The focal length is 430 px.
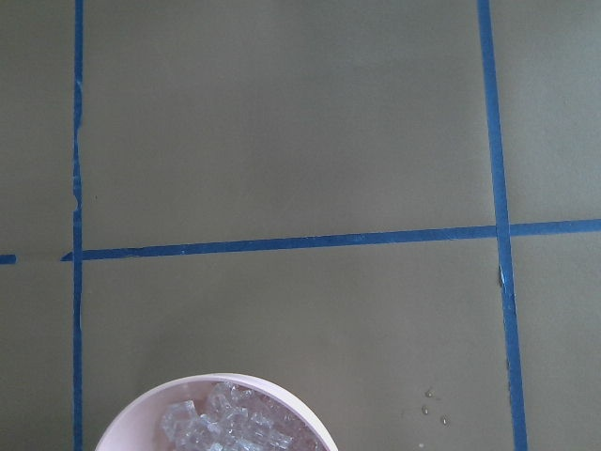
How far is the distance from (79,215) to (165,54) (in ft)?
0.606

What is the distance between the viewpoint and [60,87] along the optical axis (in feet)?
1.499

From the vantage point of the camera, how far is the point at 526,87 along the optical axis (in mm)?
374

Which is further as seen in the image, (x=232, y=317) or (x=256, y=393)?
(x=232, y=317)

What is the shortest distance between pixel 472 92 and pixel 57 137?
412 mm

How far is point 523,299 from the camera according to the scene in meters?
0.363

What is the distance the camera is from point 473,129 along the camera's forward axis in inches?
14.94

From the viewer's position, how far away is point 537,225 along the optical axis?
0.365 metres

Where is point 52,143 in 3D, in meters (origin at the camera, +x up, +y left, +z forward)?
(0.085, 0.261, 0.454)

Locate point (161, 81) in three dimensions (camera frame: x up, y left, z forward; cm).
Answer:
(14.4, 14.0, 43.6)

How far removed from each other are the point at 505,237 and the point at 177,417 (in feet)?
1.036

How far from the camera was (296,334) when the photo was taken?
1.291ft

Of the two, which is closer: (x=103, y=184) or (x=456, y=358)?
(x=456, y=358)

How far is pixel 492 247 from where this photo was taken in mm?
370

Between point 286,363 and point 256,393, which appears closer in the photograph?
point 256,393

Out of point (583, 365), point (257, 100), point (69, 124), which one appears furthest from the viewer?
point (69, 124)

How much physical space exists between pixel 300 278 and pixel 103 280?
0.650 ft

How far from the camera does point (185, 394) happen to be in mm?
351

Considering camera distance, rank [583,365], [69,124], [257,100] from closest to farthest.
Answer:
1. [583,365]
2. [257,100]
3. [69,124]

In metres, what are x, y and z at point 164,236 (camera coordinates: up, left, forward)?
(-0.012, 0.133, 0.423)

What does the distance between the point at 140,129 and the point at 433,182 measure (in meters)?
0.289

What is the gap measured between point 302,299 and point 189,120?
20.6cm

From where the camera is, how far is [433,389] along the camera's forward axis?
369mm
